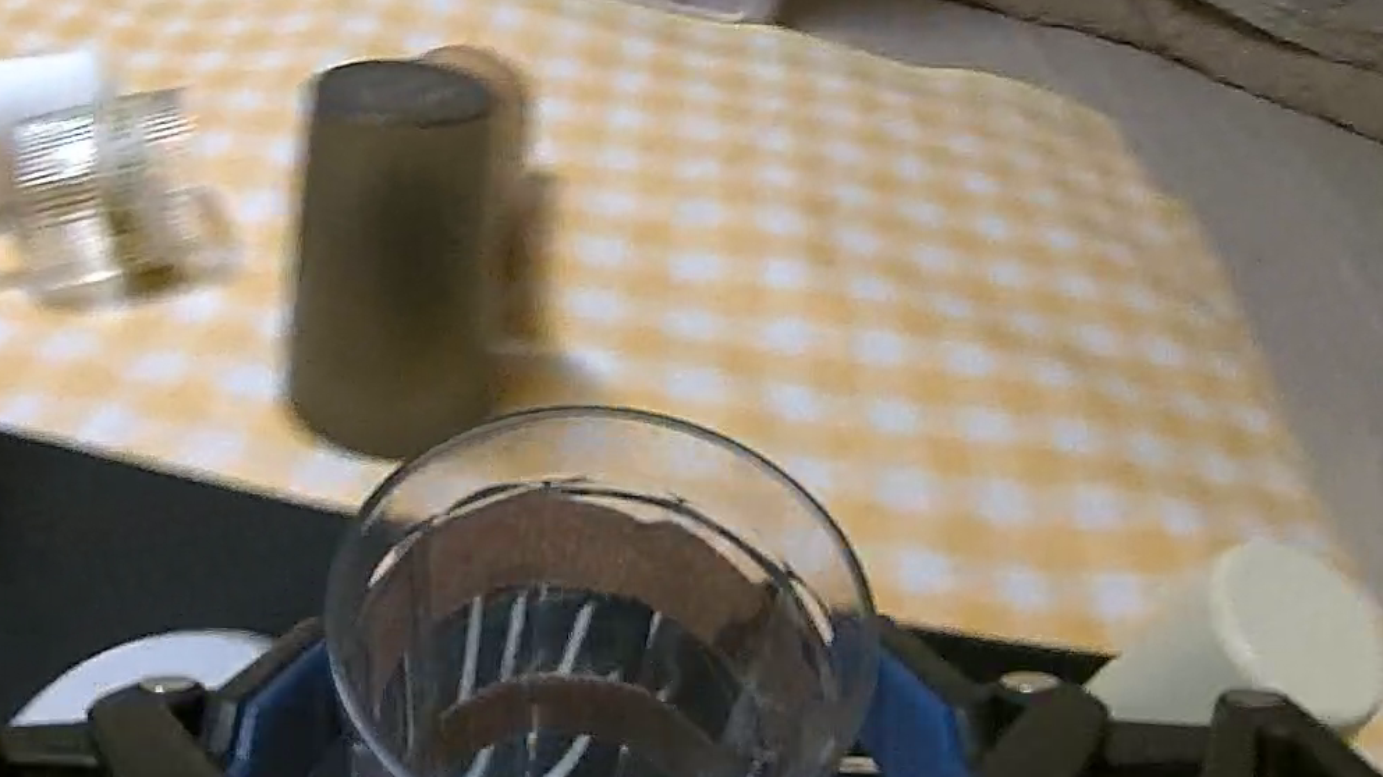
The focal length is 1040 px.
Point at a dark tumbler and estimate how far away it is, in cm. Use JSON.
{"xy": [393, 295], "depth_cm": 30.9}
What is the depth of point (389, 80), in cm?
30.4
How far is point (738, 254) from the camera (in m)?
0.459
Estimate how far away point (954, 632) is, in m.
0.313
